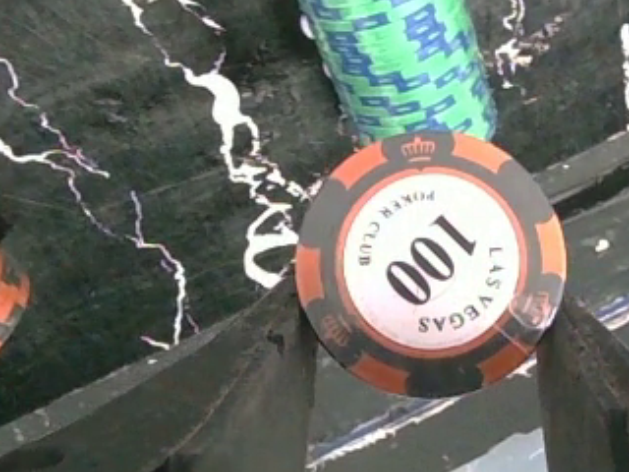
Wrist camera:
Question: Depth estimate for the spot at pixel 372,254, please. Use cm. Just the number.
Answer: 12.5

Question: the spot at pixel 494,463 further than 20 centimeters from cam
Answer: Yes

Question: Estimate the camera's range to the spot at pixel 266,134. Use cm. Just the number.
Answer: 25.2

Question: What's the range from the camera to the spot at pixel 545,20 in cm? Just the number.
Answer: 25.4

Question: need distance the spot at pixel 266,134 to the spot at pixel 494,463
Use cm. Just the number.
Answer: 22.6

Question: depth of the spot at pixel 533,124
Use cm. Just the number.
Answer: 27.9

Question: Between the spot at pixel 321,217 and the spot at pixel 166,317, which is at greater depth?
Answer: spot at pixel 166,317

